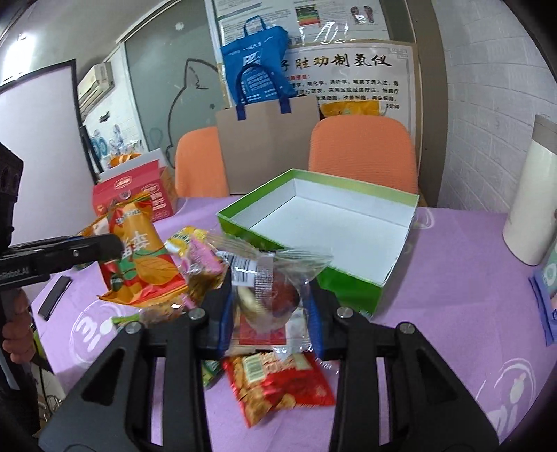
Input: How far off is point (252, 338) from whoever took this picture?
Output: 8.4 centimetres
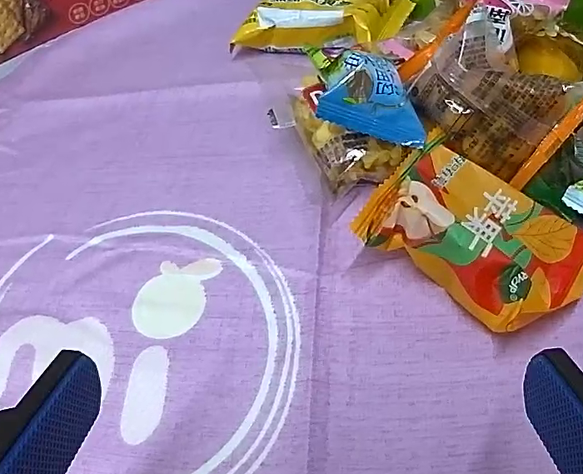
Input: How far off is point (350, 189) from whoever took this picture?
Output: 23.6 centimetres
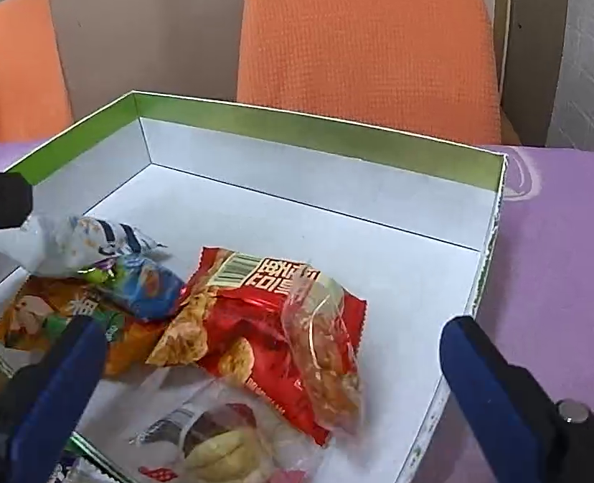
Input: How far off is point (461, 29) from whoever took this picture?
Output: 51.4 centimetres
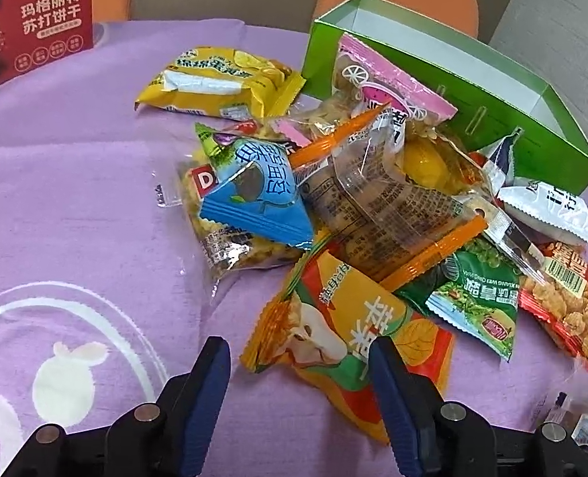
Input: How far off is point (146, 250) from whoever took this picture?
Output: 16.6 centimetres
